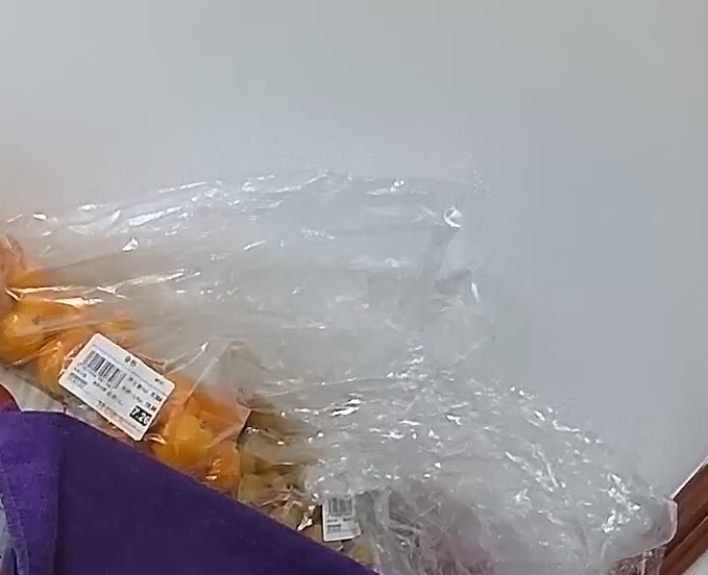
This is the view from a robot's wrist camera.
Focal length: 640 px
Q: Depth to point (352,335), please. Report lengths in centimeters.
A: Around 41.2 centimeters
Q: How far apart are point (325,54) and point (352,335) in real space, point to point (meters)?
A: Around 0.185 meters
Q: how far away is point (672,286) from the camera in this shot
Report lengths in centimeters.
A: Around 56.0 centimeters
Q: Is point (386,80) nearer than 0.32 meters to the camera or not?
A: No
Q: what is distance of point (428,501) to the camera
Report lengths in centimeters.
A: Around 38.1 centimeters
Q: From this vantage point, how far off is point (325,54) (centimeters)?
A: Around 40.0 centimeters
